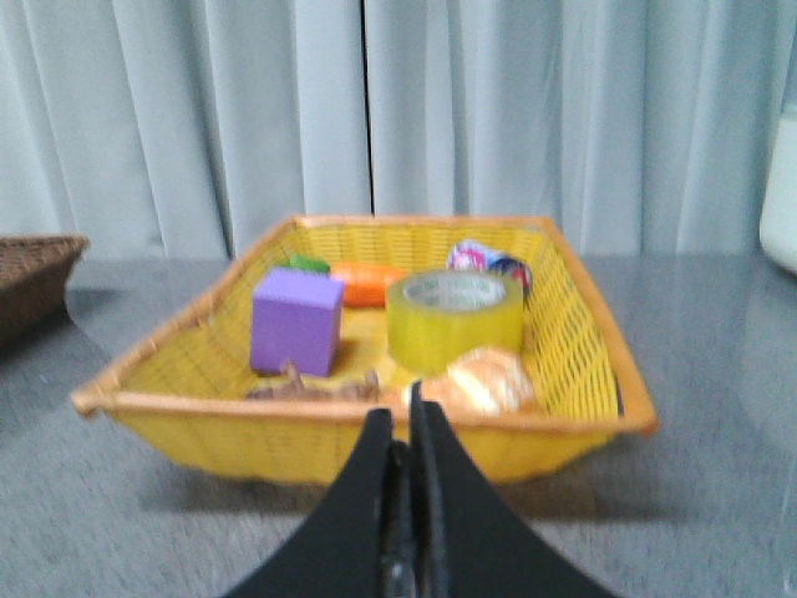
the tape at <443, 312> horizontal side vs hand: right
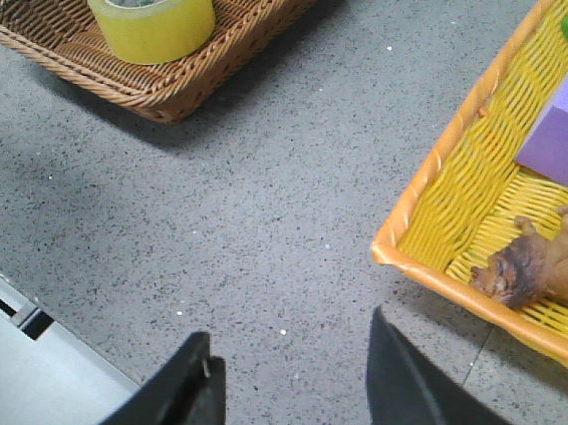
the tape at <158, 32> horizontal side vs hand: left
